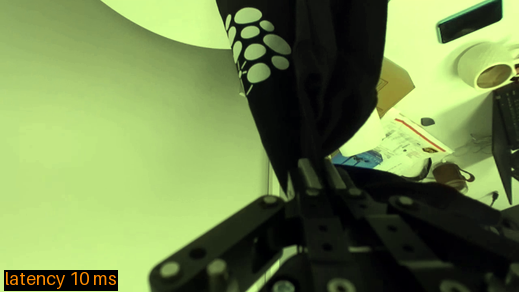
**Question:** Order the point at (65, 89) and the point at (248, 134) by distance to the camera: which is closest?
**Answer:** The point at (65, 89)

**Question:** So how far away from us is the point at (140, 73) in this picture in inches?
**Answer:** Approx. 40.5 inches

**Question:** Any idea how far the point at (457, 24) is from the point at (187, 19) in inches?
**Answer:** Approx. 27.5 inches

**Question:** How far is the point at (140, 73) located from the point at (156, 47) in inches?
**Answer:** Approx. 6.7 inches

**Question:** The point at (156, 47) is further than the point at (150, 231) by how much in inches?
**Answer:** Approx. 15.7 inches

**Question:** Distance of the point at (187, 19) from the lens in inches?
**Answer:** Approx. 31.0 inches

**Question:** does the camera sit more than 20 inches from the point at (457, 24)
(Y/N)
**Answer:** Y

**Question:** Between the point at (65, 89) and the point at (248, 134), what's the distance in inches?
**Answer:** Approx. 23.5 inches

